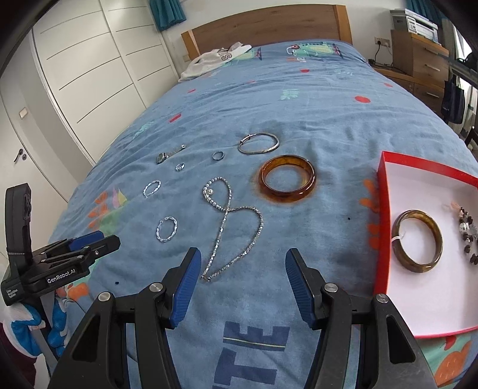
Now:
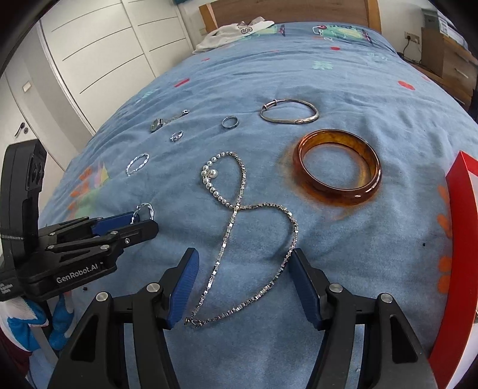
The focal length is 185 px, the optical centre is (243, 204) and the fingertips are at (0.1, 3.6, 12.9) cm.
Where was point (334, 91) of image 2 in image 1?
[292, 122]
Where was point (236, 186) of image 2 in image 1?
[225, 198]
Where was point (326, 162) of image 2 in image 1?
[280, 177]
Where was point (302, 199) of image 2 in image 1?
[265, 201]
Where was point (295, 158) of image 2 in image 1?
[260, 178]
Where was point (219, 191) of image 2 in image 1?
[216, 202]
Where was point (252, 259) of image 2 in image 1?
[236, 238]
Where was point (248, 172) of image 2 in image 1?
[232, 189]
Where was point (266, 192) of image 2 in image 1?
[243, 199]
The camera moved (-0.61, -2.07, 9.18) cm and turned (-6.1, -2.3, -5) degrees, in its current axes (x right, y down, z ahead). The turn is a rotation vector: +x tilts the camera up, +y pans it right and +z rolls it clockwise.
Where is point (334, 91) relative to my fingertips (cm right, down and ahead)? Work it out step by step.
Same point in image 1: (292, 122)
Lens distortion: too large to triangulate
Estimated depth ≈ 20.0 cm
Right of the camera ≈ 12.8 cm
Down from the camera ≈ -15.7 cm
Offset = (right, down, depth) - fingertips = (12.8, -15.7, 20.0) - (0.1, 3.6, 12.9) = (12.7, -19.3, 7.1) cm
Between the fingers? no
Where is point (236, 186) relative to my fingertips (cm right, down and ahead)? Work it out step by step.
Same point in image 1: (225, 198)
Lens distortion: small
With the camera's turn undone = (225, 198) rotated by (6.1, 2.3, 5) degrees = (234, 177)
Parallax in y = 177 - 186 = -9 px, too small to triangulate
Estimated depth ≈ 14.7 cm
Right of the camera = (x - centre x) · depth / focal length = (236 - 243) · 14.7 / 185 = -0.6 cm
Down from the camera = (y - centre y) · depth / focal length = (186 - 204) · 14.7 / 185 = -1.4 cm
Offset = (right, down, depth) - fingertips = (-0.6, -1.4, 14.7) - (0.1, 3.6, 12.9) = (-0.7, -5.0, 1.8) cm
Between the fingers? no
